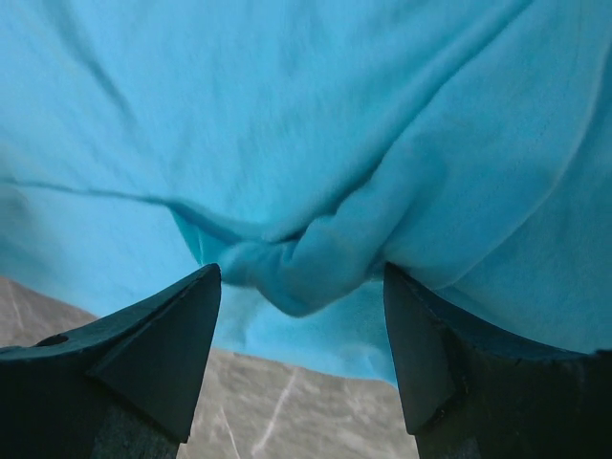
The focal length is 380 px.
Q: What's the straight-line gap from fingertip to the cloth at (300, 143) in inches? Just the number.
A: 2.0
